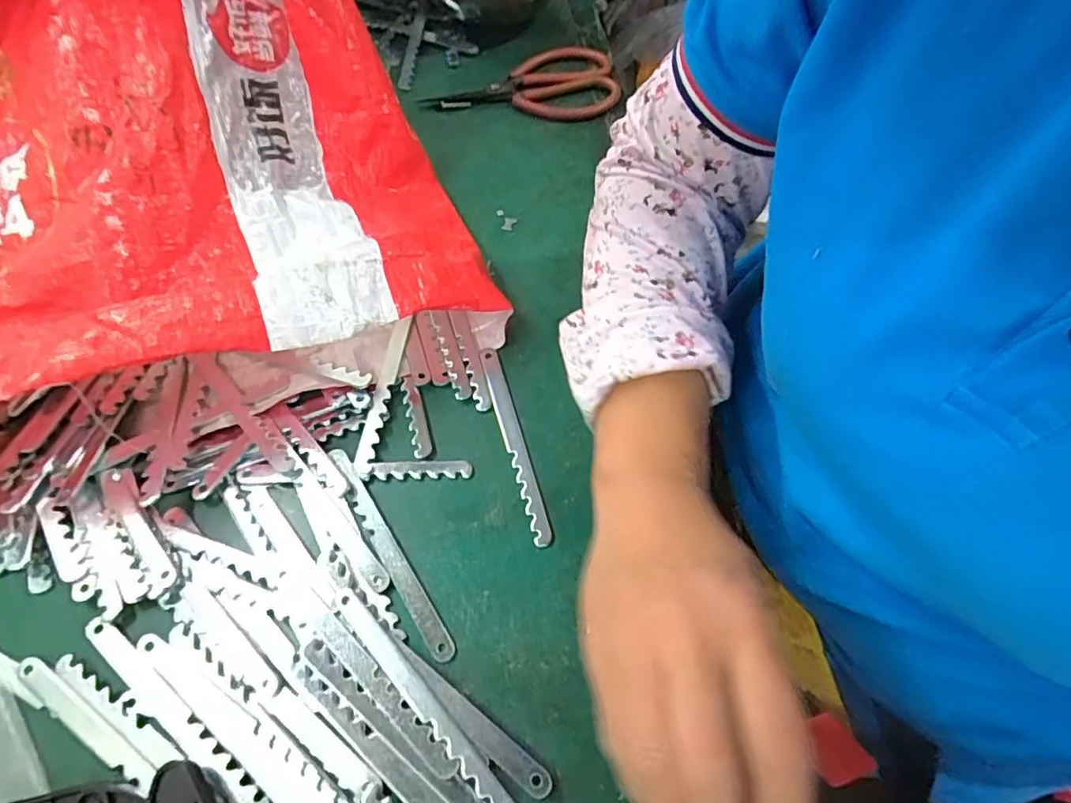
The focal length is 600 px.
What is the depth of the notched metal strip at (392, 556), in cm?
35.8
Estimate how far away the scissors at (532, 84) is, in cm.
57.6
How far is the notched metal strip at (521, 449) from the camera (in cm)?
39.7
